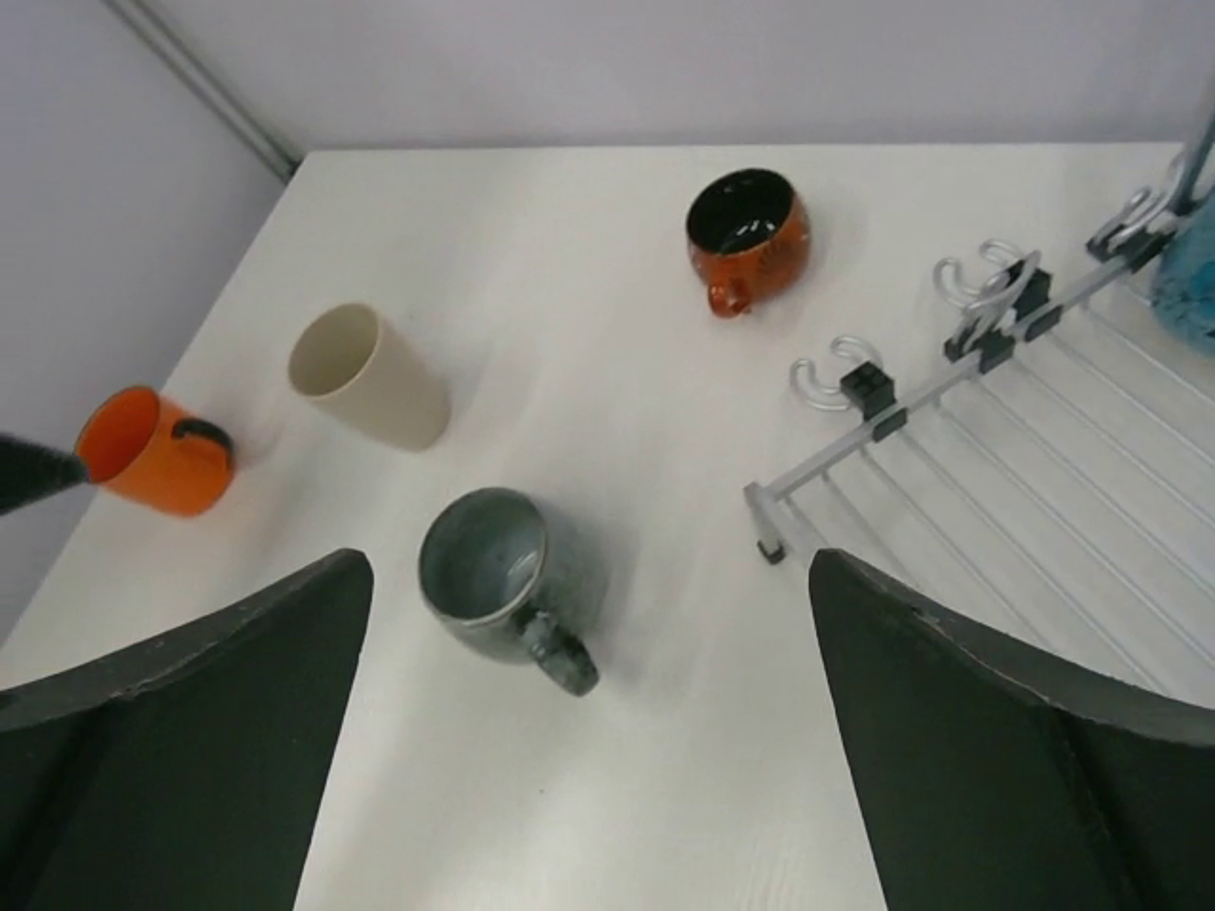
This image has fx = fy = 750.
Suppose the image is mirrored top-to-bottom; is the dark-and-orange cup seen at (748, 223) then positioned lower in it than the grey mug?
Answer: yes
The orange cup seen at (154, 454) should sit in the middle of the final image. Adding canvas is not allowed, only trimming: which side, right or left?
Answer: right
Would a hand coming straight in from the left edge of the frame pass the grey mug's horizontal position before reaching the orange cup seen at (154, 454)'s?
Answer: no
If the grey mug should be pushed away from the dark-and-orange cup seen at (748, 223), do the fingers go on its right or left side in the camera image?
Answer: right
